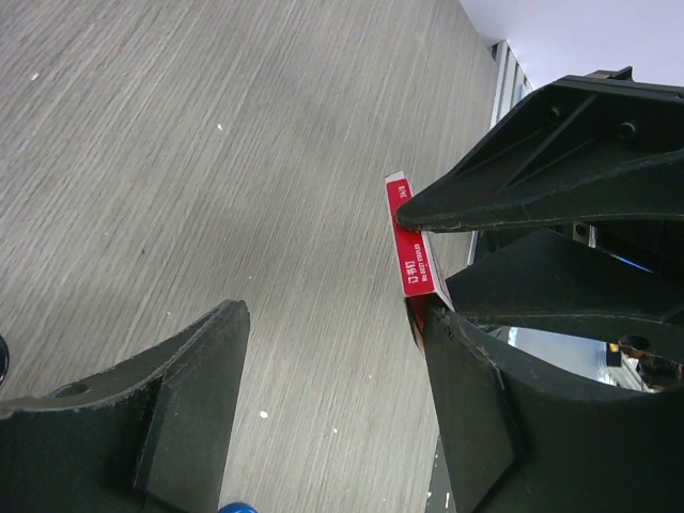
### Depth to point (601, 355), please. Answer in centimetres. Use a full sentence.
The distance between the lens and point (601, 355) is 74.3 cm.

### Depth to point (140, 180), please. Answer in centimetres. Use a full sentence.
The distance between the lens and point (140, 180) is 21.3 cm.

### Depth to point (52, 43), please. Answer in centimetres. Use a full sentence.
The distance between the lens and point (52, 43) is 19.2 cm.

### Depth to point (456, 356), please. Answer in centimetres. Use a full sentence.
The distance between the lens and point (456, 356) is 10.5 cm.

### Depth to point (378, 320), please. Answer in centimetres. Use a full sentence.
The distance between the lens and point (378, 320) is 33.1 cm.

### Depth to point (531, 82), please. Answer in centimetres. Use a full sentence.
The distance between the lens and point (531, 82) is 64.9 cm.

